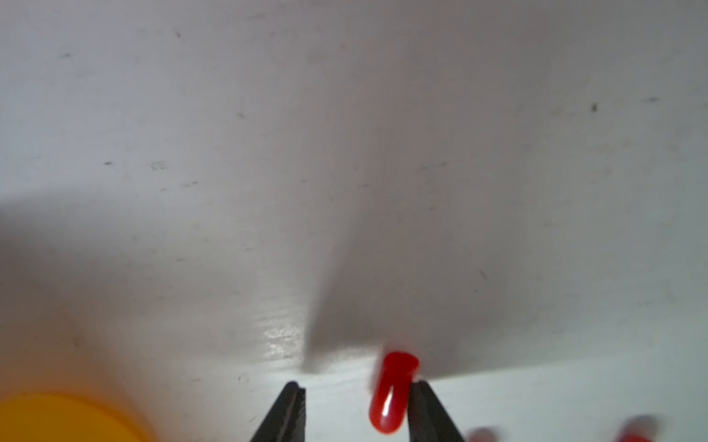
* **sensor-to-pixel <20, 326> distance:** 0.103 metres
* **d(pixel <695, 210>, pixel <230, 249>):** 0.128 metres
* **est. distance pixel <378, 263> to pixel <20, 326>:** 0.123 metres
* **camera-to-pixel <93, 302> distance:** 0.099 metres
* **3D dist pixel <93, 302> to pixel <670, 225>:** 0.172 metres
